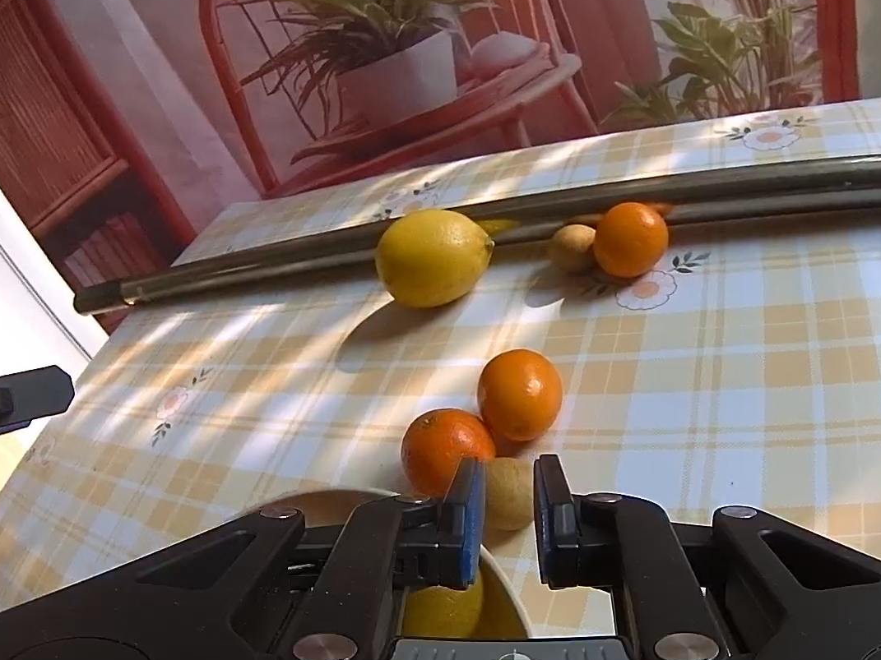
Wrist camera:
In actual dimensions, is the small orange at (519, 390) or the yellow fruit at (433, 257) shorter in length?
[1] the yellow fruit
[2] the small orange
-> [2]
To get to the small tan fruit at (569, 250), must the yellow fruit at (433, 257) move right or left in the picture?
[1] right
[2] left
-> [1]
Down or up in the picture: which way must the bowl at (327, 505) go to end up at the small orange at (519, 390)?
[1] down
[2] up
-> [2]
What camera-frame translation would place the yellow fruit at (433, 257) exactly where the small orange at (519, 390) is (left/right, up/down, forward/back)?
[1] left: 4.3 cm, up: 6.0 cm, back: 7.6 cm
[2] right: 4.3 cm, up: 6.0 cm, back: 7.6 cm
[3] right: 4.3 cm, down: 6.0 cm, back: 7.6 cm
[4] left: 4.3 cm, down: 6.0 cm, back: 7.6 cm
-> [3]
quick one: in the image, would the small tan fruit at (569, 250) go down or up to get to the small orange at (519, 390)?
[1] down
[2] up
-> [1]
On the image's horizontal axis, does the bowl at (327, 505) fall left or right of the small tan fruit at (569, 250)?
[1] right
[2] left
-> [2]
